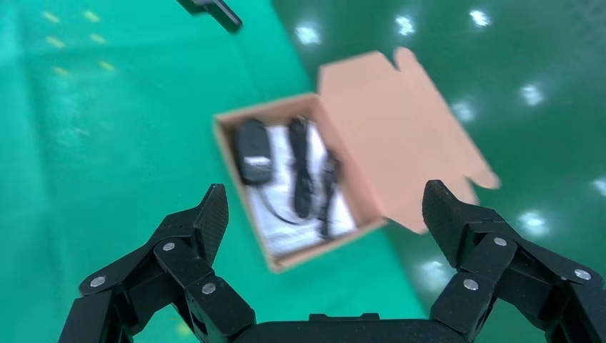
[request] How far into the scene is the mouse, counting from the camera (cm)? A rough figure will do. Number only.
[reply] 47
[request] Estimate the actual length of the mouse. (Unit: cm) A rough figure will do. Number only.
[reply] 11
[request] In the real world, how wide is the mouse (cm)? A rough figure will do. Number only.
[reply] 6
